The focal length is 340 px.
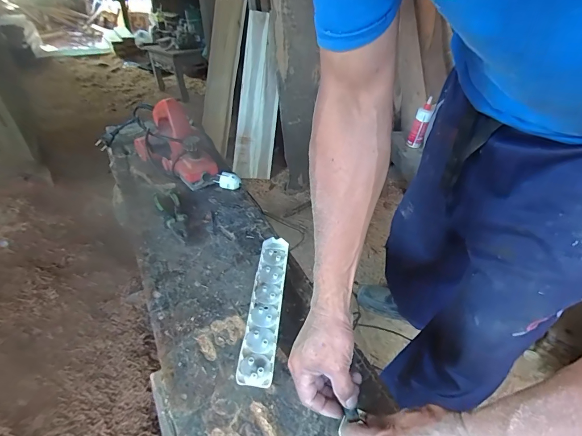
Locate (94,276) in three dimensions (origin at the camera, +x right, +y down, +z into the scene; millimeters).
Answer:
(-581, 171, 1010)

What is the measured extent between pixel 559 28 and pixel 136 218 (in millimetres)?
732

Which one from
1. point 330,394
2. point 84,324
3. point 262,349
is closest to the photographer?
point 330,394

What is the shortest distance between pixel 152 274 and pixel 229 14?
1.410 meters

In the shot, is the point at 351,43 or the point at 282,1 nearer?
the point at 351,43

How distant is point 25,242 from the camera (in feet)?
3.490

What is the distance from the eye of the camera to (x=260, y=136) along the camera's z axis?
162.2 centimetres

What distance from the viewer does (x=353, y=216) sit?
14.87 inches

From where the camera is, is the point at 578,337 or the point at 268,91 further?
the point at 268,91

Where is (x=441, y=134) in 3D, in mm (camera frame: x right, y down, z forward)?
(267, -149, 604)

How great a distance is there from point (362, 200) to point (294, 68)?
1.251m

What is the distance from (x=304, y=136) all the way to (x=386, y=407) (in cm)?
131.1

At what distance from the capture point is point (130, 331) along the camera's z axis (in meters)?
0.876

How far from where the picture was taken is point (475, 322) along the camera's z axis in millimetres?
496

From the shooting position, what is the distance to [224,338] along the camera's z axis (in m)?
0.497

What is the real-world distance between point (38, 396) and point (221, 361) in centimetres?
47.1

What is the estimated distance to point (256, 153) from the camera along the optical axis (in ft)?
5.419

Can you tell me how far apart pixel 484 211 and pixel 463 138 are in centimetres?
11.4

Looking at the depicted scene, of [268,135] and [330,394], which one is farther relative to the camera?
[268,135]

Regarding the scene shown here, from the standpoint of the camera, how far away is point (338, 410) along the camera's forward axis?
0.392m

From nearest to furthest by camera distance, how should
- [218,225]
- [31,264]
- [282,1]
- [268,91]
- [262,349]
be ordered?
1. [262,349]
2. [218,225]
3. [31,264]
4. [282,1]
5. [268,91]

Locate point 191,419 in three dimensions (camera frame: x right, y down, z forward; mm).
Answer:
(-119, 242, 408)

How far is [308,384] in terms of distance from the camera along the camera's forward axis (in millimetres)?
387
